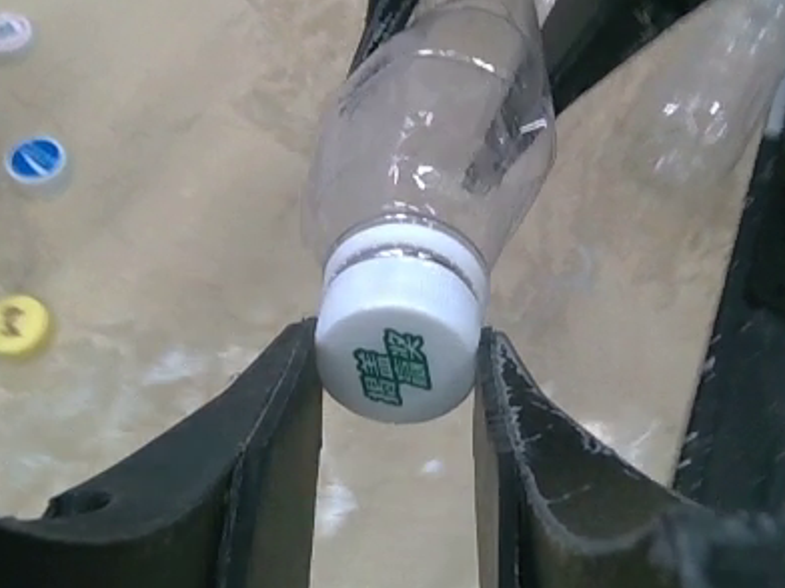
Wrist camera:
Excluding the object nearer the right edge of the view, which one remains, the bottle at (437, 133) or the yellow cap at (15, 327)?
The yellow cap
Poking the blue cap at (37, 159) so it drifts toward the bottle at (437, 133): left or right side, as the camera sees it?
Left
When pixel columns are numbered from the right, which object has the smaller column index, the blue cap at (37, 159) or the white cap at (401, 317)?
The white cap
If a robot cleared objects in order of distance from the camera, farthest first, would the white cap at (401, 317) be cleared before the yellow cap at (15, 327)?
No
A hand reaching in from which edge of the photo is less likely to knock the yellow cap at (15, 327), left or right?
Right
Would a depth camera at this viewpoint give the white cap at (401, 317) a greater depth reading than the blue cap at (37, 159)?
No
